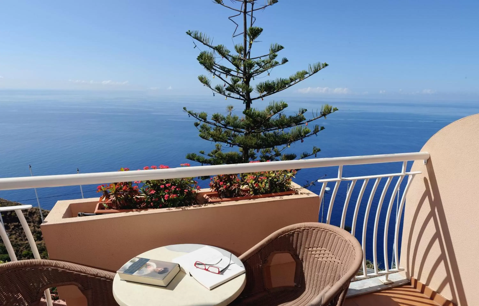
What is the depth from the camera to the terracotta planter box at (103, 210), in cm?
168.5
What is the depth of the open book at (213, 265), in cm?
126.4
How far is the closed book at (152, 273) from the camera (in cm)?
117.6
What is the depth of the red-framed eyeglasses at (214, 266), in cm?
125.0
